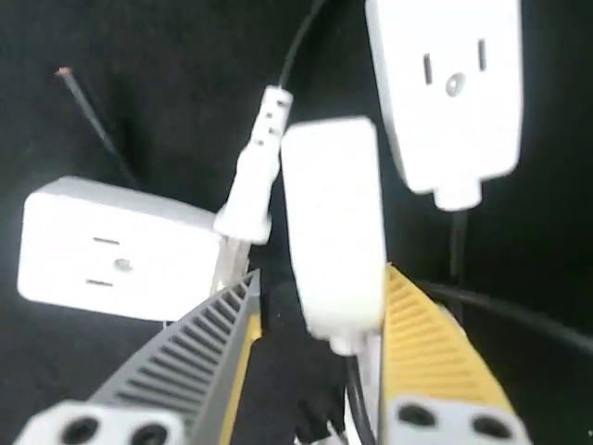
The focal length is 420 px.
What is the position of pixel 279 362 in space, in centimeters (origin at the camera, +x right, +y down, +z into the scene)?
(-0.2, 4.8, 14.1)

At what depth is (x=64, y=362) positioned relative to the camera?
0.144m

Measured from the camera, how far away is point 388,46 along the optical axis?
3.59 inches

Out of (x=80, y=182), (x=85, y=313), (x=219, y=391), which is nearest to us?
(x=219, y=391)

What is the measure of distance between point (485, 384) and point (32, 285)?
10.8 cm

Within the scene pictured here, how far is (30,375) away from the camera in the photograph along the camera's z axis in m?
0.146

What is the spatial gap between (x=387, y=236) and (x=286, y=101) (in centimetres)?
5.1

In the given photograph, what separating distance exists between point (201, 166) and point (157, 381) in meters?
0.060

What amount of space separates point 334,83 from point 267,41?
0.021 meters

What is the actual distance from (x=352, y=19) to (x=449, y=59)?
0.030 m

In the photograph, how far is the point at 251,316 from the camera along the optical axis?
0.369 feet

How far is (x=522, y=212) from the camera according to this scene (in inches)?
4.83

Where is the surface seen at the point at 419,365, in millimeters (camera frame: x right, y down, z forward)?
(27, 31, 87)

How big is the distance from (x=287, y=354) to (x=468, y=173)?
0.080 m

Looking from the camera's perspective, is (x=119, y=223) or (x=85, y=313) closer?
(x=119, y=223)

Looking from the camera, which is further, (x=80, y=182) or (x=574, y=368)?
(x=574, y=368)

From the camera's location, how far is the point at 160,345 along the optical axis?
9.3 centimetres

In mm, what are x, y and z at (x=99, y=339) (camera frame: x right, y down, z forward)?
(-62, 41, 140)

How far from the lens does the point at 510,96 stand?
94 mm

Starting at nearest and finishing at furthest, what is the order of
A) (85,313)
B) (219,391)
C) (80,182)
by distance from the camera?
(219,391)
(80,182)
(85,313)

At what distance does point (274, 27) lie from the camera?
0.359 ft

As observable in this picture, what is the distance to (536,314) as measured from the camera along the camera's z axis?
127mm

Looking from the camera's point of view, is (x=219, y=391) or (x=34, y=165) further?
(x=34, y=165)
